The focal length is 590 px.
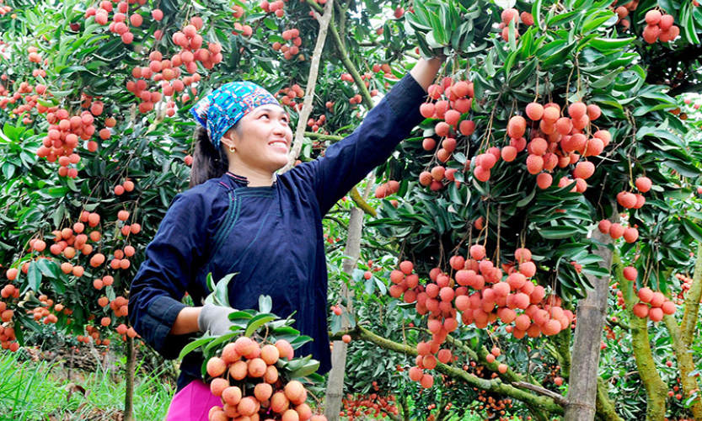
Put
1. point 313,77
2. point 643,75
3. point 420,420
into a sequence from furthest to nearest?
point 420,420
point 313,77
point 643,75

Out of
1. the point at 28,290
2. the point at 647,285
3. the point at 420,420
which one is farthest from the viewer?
the point at 420,420

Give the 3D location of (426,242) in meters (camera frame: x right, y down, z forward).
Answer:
(0.20, 0.08, 1.55)

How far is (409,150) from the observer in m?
1.74

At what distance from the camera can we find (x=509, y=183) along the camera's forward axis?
4.42 ft

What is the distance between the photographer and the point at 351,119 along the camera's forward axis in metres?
3.49

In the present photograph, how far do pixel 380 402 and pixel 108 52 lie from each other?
13.5 ft

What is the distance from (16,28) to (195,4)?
2336mm

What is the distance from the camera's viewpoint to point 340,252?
150 inches

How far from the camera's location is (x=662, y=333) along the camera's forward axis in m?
3.76

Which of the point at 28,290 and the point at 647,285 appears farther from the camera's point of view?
the point at 28,290

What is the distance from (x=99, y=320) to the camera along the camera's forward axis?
305 centimetres

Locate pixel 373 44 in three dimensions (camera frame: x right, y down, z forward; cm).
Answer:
(13, -92, 329)

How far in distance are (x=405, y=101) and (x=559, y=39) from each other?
55cm

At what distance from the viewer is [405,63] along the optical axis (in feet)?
11.3

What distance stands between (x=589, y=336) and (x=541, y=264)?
0.65 meters

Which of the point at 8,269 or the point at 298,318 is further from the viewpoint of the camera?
the point at 8,269

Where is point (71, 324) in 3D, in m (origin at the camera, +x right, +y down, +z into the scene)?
(-1.42, 0.58, 3.02)

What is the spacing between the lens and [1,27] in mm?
3945

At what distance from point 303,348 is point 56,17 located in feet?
6.58

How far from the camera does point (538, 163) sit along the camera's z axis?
1.22 meters

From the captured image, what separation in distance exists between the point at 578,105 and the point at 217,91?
3.52 ft

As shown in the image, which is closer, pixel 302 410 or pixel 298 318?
pixel 302 410
